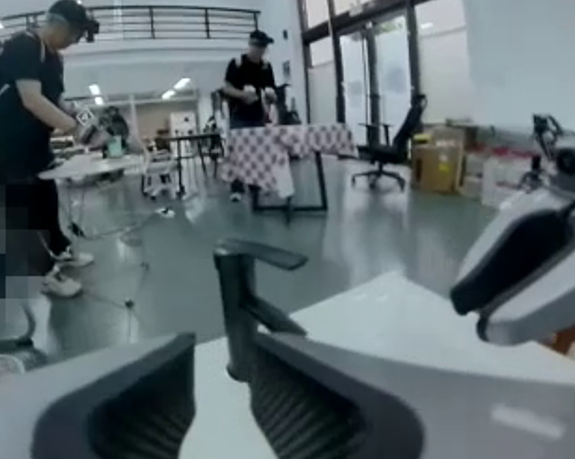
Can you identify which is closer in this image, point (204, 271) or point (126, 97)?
point (204, 271)

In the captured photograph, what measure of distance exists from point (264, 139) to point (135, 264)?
128.3cm

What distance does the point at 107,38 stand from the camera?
413.9 cm

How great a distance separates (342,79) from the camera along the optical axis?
5064 millimetres

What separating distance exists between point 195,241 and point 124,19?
5.57 m

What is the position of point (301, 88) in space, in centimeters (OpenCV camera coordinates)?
(40.5, -305.1, 578.9)

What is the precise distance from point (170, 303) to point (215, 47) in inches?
236.08

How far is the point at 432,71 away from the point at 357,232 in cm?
317.2

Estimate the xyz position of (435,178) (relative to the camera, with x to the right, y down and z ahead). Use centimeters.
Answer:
(174.4, -55.6, 322.7)

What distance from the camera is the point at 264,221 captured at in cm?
240.8

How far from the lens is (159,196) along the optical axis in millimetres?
3135

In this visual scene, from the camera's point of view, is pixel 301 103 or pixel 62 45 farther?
pixel 301 103

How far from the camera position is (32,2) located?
11.432 feet

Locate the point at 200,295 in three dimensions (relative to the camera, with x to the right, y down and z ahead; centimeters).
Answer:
(-42.7, 34.5, 137.4)

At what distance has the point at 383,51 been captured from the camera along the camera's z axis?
4.22 metres

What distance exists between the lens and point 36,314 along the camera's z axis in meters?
1.03

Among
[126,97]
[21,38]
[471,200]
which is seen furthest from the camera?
[126,97]

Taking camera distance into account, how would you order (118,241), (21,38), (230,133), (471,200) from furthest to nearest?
(471,200)
(230,133)
(118,241)
(21,38)

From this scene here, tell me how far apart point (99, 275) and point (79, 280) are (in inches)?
5.11

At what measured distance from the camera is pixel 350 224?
232.9 centimetres

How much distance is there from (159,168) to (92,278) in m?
2.07

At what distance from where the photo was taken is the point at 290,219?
2405mm

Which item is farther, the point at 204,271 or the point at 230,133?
the point at 230,133
